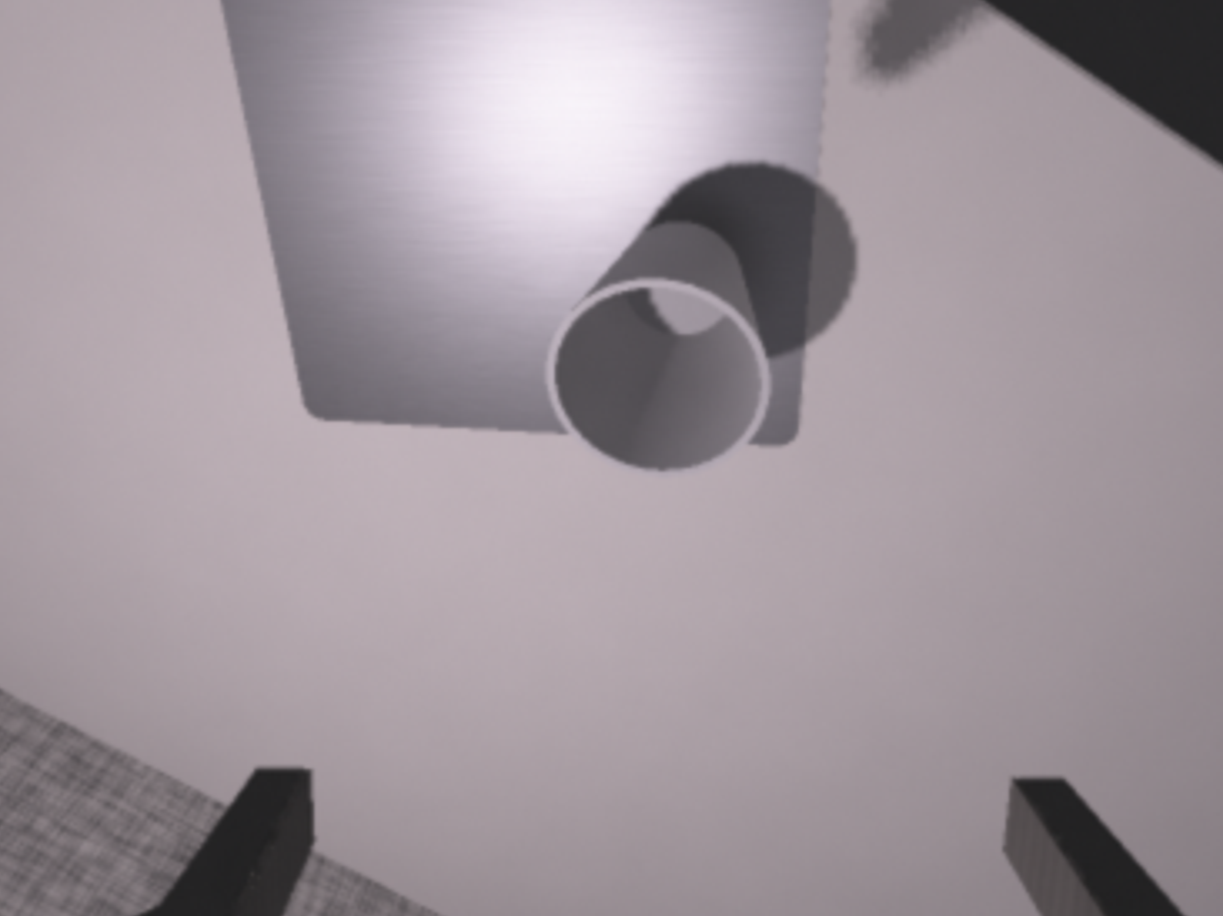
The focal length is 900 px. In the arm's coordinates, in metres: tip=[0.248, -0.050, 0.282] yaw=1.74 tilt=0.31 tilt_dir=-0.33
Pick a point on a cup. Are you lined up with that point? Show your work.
Cup: at (663, 359)
Going straight down, the gripper lands at: (719, 306)
Gap right in the picture ≈ -0.023 m
Gap up in the picture ≈ -0.059 m
Picture right, in the arm's axes = (cos(yaw), sin(yaw)) = (cos(1.74), sin(1.74)) = (-0.168, 0.986)
Picture up, in the arm's axes = (-sin(yaw), cos(yaw)) = (-0.986, -0.168)
Move = gap right × picture right + gap up × picture up = -0.023 × (-0.168, 0.986) + (-0.059) × (-0.986, -0.168) = (0.062, -0.013) m
Target = tip + move = (0.248, -0.050) + (0.062, -0.013) = (0.310, -0.063) m
Length of the move = √(0.062² + (-0.013)²) = 0.063 m
Lined up (within 0.02 m)? 0.063 ≥ 0.02, so no
